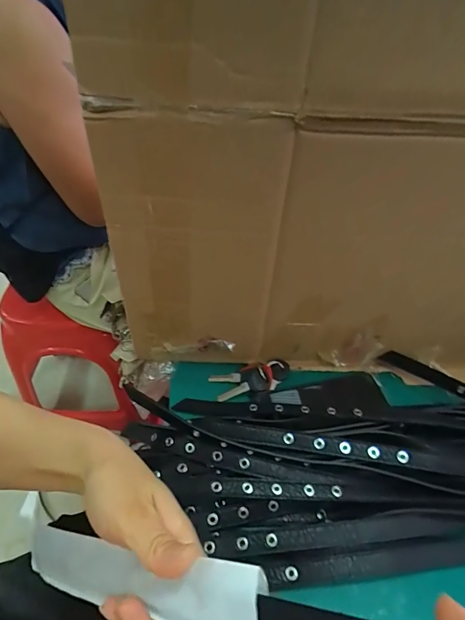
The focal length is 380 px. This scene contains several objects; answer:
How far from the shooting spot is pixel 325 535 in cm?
35.1

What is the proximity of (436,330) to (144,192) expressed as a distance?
1.240 ft

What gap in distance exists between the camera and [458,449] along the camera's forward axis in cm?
40.1

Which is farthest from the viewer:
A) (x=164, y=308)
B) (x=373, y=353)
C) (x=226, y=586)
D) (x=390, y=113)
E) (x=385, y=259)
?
(x=373, y=353)

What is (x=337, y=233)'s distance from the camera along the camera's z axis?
0.368m

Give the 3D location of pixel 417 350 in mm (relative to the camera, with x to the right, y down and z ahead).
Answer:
(241, 53, 491)

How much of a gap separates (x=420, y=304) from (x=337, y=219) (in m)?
0.159

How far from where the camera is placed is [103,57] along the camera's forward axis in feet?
0.977

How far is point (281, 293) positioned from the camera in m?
0.421

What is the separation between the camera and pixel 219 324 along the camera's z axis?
453 mm

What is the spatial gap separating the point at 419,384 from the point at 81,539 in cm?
42.2

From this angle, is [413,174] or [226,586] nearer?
[226,586]

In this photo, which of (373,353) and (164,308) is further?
(373,353)

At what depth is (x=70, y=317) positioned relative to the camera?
32.60 inches

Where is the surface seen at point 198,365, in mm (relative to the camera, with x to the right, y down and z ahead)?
(-45, 75, 509)

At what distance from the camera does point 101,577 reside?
27.3cm

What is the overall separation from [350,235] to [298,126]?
127 mm

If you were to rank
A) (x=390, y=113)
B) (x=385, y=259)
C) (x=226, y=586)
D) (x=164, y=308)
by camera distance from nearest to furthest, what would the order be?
1. (x=226, y=586)
2. (x=390, y=113)
3. (x=385, y=259)
4. (x=164, y=308)

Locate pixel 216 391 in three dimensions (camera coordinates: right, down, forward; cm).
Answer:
(-2.1, 10.5, 48.6)

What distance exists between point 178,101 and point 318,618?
32.5 cm

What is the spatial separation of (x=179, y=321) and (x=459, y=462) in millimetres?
338

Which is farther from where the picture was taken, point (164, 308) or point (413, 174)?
point (164, 308)

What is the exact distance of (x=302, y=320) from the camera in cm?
44.7
